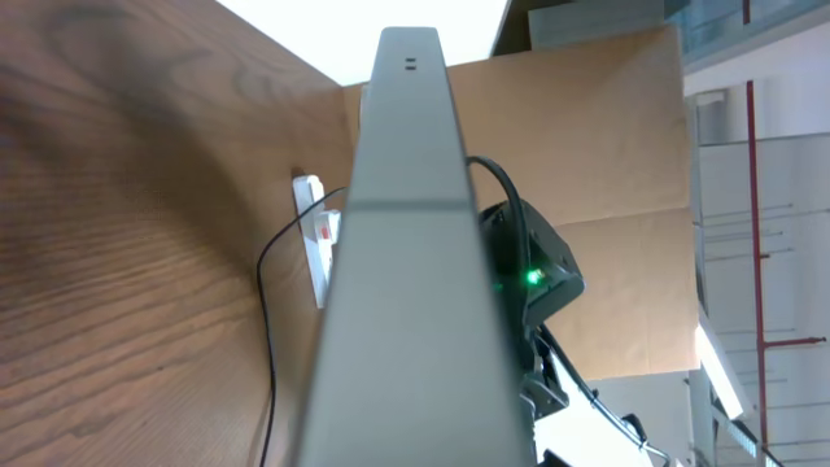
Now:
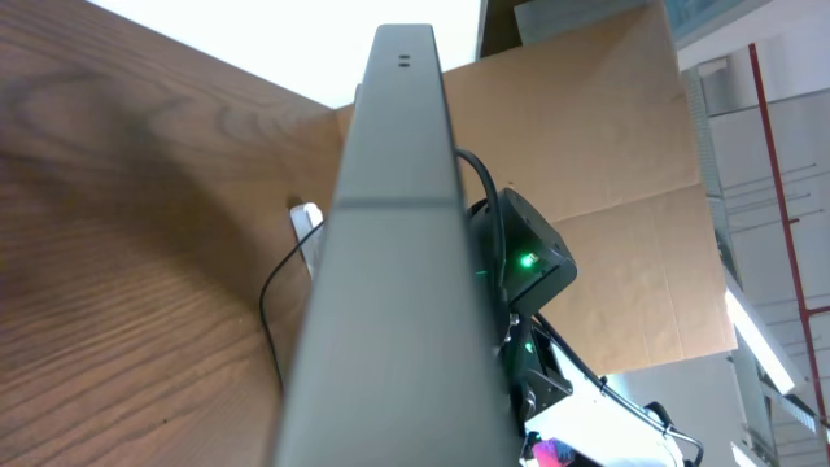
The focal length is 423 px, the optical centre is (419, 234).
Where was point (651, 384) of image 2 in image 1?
[616, 394]
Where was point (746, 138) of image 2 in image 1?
[732, 170]
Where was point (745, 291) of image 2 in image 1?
[710, 318]
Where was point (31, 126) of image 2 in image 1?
[63, 56]
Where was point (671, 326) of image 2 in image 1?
[641, 340]
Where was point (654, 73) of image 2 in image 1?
[659, 94]
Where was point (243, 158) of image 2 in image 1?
[254, 121]
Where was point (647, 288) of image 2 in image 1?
[624, 301]
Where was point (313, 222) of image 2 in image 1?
[315, 195]
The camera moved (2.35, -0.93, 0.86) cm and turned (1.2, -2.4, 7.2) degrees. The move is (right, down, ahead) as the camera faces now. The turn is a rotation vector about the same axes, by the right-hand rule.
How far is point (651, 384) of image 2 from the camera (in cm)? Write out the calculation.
Same point in image 1: (616, 394)
Lens distortion: small
With the camera's turn undone = (616, 394) rotated by (-1.2, 2.4, -7.2) degrees = (659, 380)
Parallax in x = 659 - 651 = 8 px, too small to triangulate
Depth: about 342.3 cm
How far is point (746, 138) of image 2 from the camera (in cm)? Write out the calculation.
Same point in image 1: (732, 170)
Lens distortion: small
With the camera's turn undone = (732, 170) rotated by (-1.2, 2.4, -7.2) degrees = (749, 136)
Parallax in x = 749 - 746 = 3 px, too small to triangulate
Depth: about 274.5 cm
